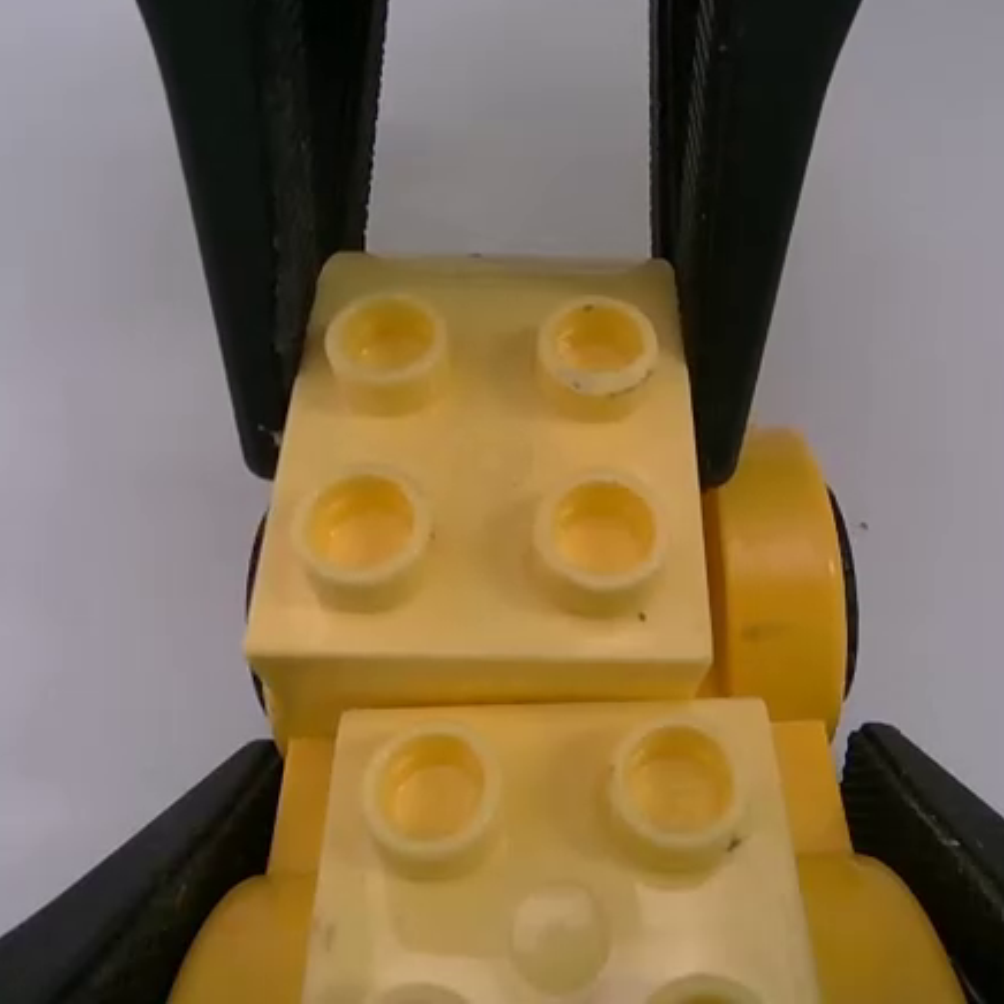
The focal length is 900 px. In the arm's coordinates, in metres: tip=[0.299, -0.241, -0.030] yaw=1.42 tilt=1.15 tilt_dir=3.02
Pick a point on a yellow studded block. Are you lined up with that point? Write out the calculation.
Yellow studded block: pixel (556, 866)
Where the gripper would land, going straight down: (565, 786)
Offset right in the image ≈ 0.003 m
Offset up in the image ≈ -0.017 m
Image right, in the arm's axes = (cos(yaw), sin(yaw)) = (cos(1.42), sin(1.42)) = (0.150, 0.989)
Image up, in the arm's axes = (-sin(yaw), cos(yaw)) = (-0.989, 0.150)
Move = offset right × image right + offset up × image up = 0.003 × (0.150, 0.989) + (-0.017) × (-0.989, 0.150) = (0.017, 0.000) m
New position = tip + move = (0.299, -0.241) + (0.017, 0.000) = (0.316, -0.241) m
Length of the move = √(0.017² + 0.000²) = 0.017 m
Lined up (within 0.02 m)? 0.017 < 0.02, so yes
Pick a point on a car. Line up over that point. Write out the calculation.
Car: pixel (777, 588)
Where the gripper would land, going straight down: (565, 786)
Offset right in the image ≈ 0.022 m
Offset up in the image ≈ 0.009 m
Image right, in the arm's axes = (cos(yaw), sin(yaw)) = (cos(1.42), sin(1.42)) = (0.150, 0.989)
Image up, in the arm's axes = (-sin(yaw), cos(yaw)) = (-0.989, 0.150)
Move = offset right × image right + offset up × image up = 0.022 × (0.150, 0.989) + 0.009 × (-0.989, 0.150) = (-0.006, 0.023) m
New position = tip + move = (0.299, -0.241) + (-0.006, 0.023) = (0.293, -0.218) m
Length of the move = √((-0.006)² + 0.023²) = 0.024 m
Lined up to begin with (within 0.02 m)? 0.024 ≥ 0.02, so no
